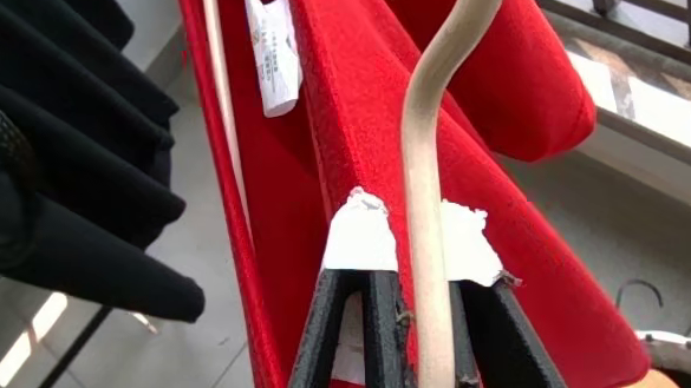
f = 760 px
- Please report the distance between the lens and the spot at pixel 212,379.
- Roughly 1.44m.
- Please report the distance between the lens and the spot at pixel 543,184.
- Roughly 1.32m.
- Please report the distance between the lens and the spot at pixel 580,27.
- Roughly 1.07m.
